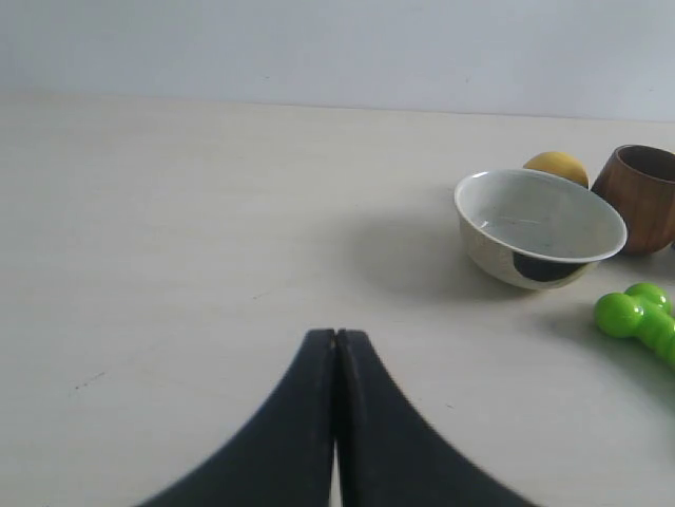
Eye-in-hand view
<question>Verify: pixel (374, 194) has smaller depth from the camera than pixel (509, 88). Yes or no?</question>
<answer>Yes.</answer>
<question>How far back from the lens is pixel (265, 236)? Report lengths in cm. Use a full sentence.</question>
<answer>Relative to the camera, pixel (265, 236) sits at a depth of 43.9 cm.</answer>
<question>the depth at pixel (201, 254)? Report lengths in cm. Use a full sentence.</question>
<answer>Relative to the camera, pixel (201, 254) sits at a depth of 41.7 cm.</answer>
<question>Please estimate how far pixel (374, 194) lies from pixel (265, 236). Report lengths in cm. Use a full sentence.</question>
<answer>The estimated distance from pixel (265, 236) to pixel (374, 194) is 12.5 cm.</answer>
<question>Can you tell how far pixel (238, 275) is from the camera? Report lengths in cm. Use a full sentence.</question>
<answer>The image puts pixel (238, 275) at a depth of 39.8 cm.</answer>
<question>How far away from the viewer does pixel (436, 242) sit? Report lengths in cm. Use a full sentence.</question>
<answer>The camera sees pixel (436, 242) at a depth of 44.5 cm.</answer>
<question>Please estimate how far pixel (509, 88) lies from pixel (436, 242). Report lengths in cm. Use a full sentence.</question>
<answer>Measured point to point, pixel (509, 88) and pixel (436, 242) are 33.4 cm apart.</answer>
